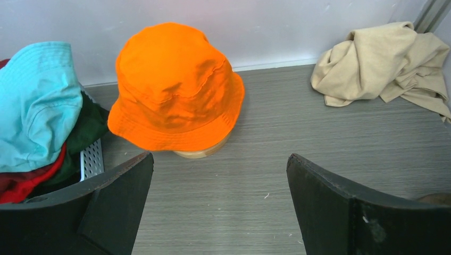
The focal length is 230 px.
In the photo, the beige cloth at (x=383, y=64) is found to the right of the gripper.
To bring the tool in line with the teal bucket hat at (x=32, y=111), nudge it left.
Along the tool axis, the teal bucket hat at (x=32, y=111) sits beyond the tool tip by 18.6 centimetres.
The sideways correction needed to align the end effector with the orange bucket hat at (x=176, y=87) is 5.8 centimetres to the left.
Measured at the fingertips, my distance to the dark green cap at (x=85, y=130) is 37.3 centimetres.
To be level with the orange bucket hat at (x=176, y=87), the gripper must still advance 15.9 centimetres.
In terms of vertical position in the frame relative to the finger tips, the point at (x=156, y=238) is further down.
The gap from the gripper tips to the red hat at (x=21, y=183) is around 41.3 centimetres.
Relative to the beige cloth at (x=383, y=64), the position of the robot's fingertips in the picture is lower.
